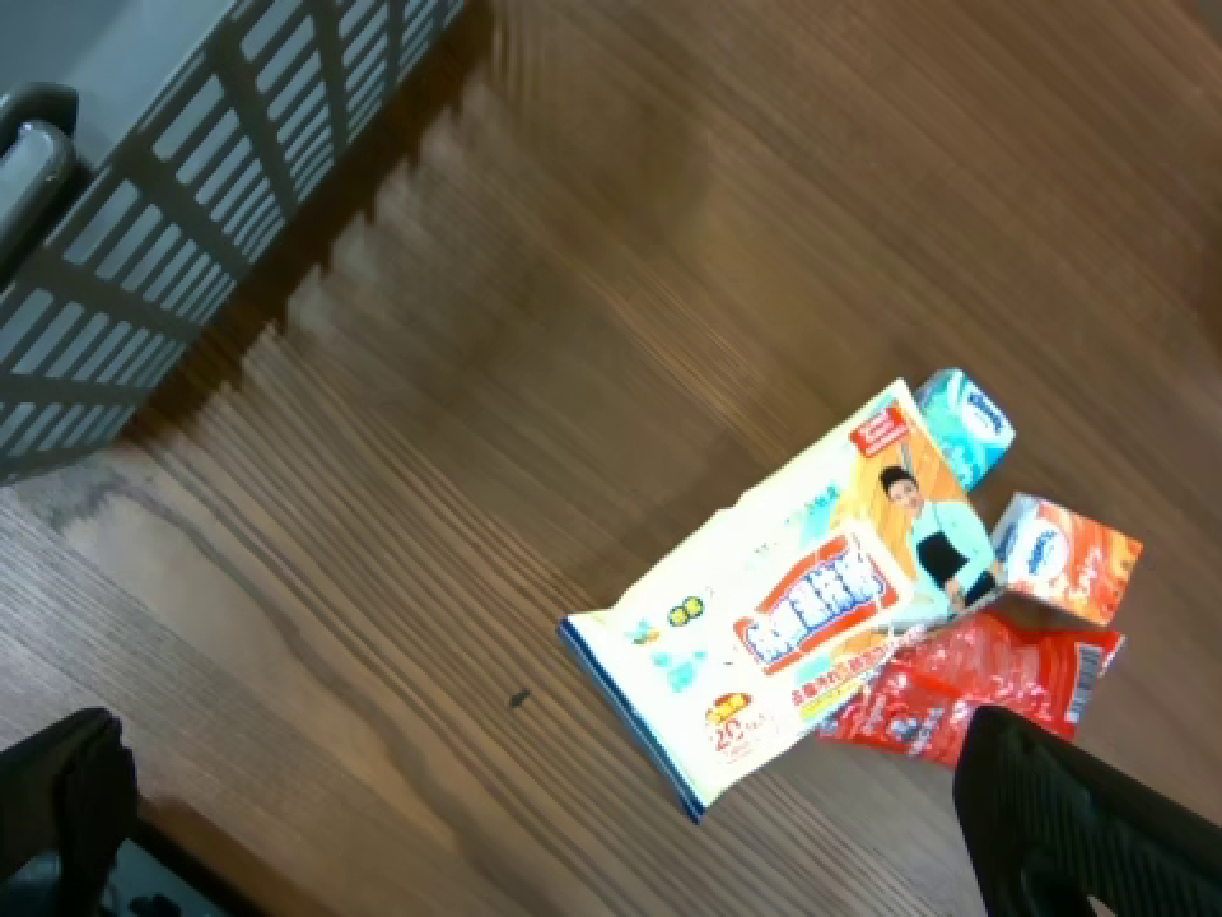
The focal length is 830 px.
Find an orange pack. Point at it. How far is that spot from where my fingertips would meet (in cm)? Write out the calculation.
Where the fingertips would meet: at (539, 753), depth ~ 9.5 cm
Orange pack: at (1067, 559), depth ~ 45.1 cm
Ahead = object depth - fingertip depth = 45.1 - 9.5 = 35.6 cm
Right of the fingertips ~ 28.7 cm
Down from the fingertips ~ 2.0 cm
Total distance = sqrt(ahead**2 + right**2 + down**2) = sqrt(35.6**2 + 28.7**2 + 2.0**2) = 45.8 cm
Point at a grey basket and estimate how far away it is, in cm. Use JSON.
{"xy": [11, 322], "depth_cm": 20.7}
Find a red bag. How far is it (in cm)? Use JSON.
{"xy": [1011, 666], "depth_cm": 43.9}
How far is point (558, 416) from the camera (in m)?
0.448
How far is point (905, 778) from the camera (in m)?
0.470
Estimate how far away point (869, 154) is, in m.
0.472
